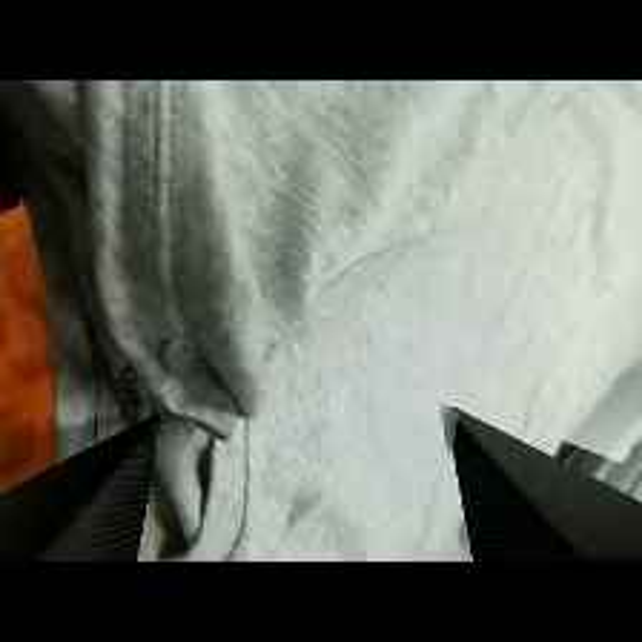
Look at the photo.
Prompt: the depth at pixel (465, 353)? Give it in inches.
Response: About 13.4 inches

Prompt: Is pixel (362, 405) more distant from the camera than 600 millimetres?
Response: No

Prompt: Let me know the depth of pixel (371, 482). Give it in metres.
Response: About 0.308 metres

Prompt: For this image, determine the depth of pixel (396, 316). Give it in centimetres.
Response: About 28.2 centimetres

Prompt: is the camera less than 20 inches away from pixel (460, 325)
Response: Yes

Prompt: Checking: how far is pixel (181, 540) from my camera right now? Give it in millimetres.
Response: About 230 millimetres

